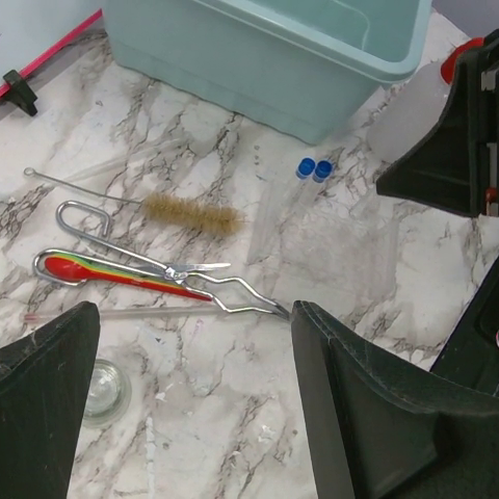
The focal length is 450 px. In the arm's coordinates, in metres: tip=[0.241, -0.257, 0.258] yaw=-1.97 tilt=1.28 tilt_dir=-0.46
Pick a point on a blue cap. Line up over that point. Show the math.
Blue cap: at (308, 165)
Going straight down, the gripper lands at: (147, 390)
Offset right in the image ≈ 0.116 m
Offset up in the image ≈ 0.173 m
Image right, in the arm's axes = (cos(yaw), sin(yaw)) = (cos(-1.97), sin(-1.97)) = (-0.389, -0.921)
Image up, in the arm's axes = (-sin(yaw), cos(yaw)) = (0.921, -0.389)
Move = offset right × image right + offset up × image up = 0.116 × (-0.389, -0.921) + 0.173 × (0.921, -0.389) = (0.114, -0.174) m
Goal = tip + move = (0.241, -0.257) + (0.114, -0.174) = (0.355, -0.431) m
Length of the move = √(0.114² + (-0.174)²) = 0.208 m
Lined up before moving (within 0.02 m)? 0.208 ≥ 0.02, so no
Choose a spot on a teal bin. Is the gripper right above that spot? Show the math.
Teal bin: at (287, 59)
Going straight down, the gripper lands at: (147, 390)
Offset right in the image ≈ 0.092 m
Offset up in the image ≈ 0.255 m
Image right, in the arm's axes = (cos(yaw), sin(yaw)) = (cos(-1.97), sin(-1.97)) = (-0.389, -0.921)
Image up, in the arm's axes = (-sin(yaw), cos(yaw)) = (0.921, -0.389)
Move = offset right × image right + offset up × image up = 0.092 × (-0.389, -0.921) + 0.255 × (0.921, -0.389) = (0.199, -0.184) m
Goal = tip + move = (0.241, -0.257) + (0.199, -0.184) = (0.440, -0.441) m
Length of the move = √(0.199² + (-0.184)²) = 0.271 m
Lined up (within 0.02 m)? 0.271 ≥ 0.02, so no
